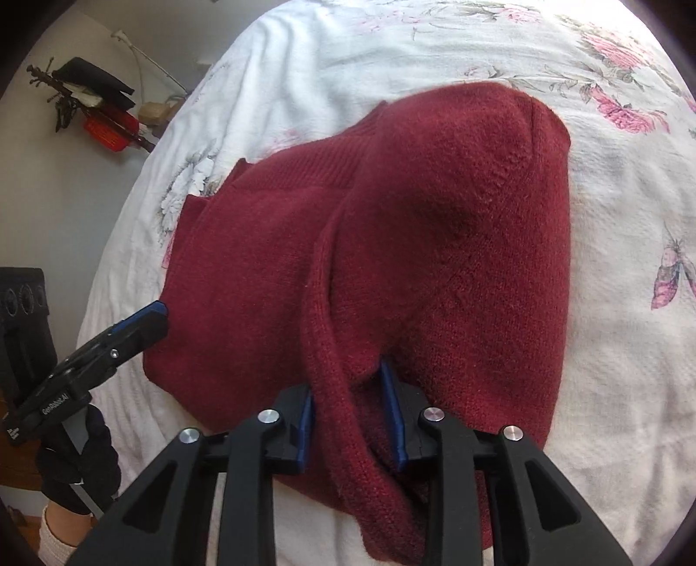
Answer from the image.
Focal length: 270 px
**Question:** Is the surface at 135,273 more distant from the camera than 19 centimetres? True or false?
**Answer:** True.

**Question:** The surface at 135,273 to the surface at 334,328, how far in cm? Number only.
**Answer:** 41.7

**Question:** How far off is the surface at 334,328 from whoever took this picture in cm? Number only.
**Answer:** 11.0

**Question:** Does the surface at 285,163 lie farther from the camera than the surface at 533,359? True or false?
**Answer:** True.

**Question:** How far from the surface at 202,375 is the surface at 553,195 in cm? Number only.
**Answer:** 27.7

